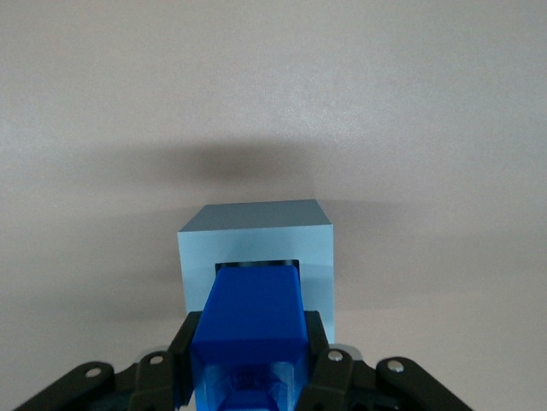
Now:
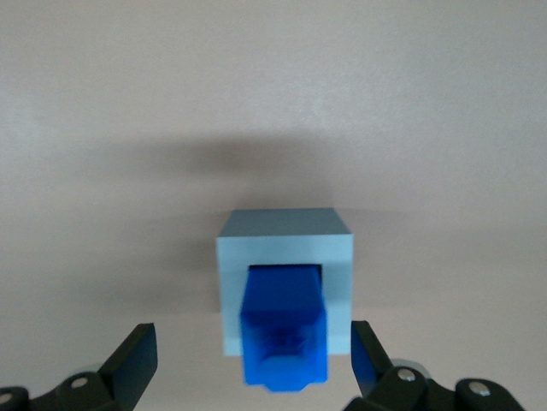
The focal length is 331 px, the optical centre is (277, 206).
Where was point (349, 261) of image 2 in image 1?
[330, 255]
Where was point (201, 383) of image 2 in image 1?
hidden
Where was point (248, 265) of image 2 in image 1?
[214, 263]
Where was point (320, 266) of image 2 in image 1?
[297, 262]
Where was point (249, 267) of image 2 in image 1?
[216, 265]
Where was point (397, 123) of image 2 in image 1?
[384, 113]
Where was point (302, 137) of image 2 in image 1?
[281, 128]
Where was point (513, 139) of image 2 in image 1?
[509, 131]
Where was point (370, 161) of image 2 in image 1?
[356, 154]
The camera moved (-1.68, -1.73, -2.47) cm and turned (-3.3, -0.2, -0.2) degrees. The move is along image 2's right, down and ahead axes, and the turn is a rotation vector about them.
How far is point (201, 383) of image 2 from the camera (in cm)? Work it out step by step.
Same point in image 1: hidden, so can't triangulate
Estimated depth ≈ 33.3 cm
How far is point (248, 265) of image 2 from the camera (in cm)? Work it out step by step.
Same point in image 1: (214, 263)
Lens distortion: small
With the camera's turn undone = (214, 263) rotated by (3.3, 0.2, 0.2) degrees = (216, 243)
Disparity in x = 216 − 248 = -32 px
Pixels from centre = 216 − 277 = -61 px
Depth = (focal length × move right − pixels from centre × move ahead) / disparity = (331 × (-1.68) − (-61) × (-2.47)) / (-32) = (-556.08 − 150.67) / (-32) = -706.75 / (-32) = 22.1 cm
